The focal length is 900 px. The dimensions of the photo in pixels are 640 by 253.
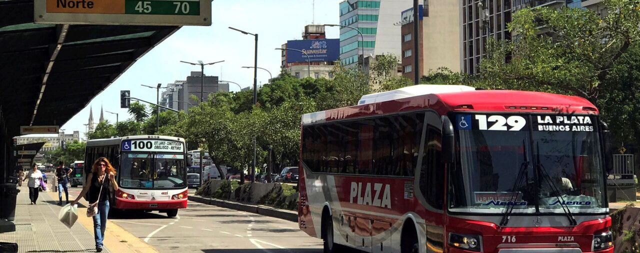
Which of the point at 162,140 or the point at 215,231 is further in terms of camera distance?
the point at 162,140

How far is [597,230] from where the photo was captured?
11.0m

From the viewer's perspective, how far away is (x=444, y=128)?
1073 centimetres

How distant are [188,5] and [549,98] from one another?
4.73 meters

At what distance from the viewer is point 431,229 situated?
11.2 metres

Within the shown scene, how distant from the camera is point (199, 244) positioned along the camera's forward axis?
18.0m

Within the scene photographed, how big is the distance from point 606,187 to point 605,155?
1.32 feet

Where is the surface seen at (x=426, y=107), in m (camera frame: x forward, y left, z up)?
(11.81, -1.39, 0.25)

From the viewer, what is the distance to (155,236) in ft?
66.9

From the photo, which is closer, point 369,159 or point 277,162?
point 369,159

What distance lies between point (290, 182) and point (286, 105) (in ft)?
95.5

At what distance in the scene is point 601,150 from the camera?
37.1 ft

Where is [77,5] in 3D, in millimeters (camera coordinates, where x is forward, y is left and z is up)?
(10797, 2893, 1442)

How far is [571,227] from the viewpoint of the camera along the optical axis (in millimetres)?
10852

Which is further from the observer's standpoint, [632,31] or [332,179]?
[632,31]

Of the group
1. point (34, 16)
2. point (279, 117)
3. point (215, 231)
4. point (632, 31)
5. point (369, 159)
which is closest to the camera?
point (34, 16)

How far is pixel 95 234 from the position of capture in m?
14.8

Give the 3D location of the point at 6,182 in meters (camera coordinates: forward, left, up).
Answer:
(34.62, 12.02, -2.14)

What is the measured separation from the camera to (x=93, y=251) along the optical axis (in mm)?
14930

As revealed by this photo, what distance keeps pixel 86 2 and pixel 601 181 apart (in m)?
6.66

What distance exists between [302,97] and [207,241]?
25640 mm

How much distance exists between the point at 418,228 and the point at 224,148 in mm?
31289

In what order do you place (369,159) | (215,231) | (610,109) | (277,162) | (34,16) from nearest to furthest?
(34,16)
(369,159)
(215,231)
(610,109)
(277,162)
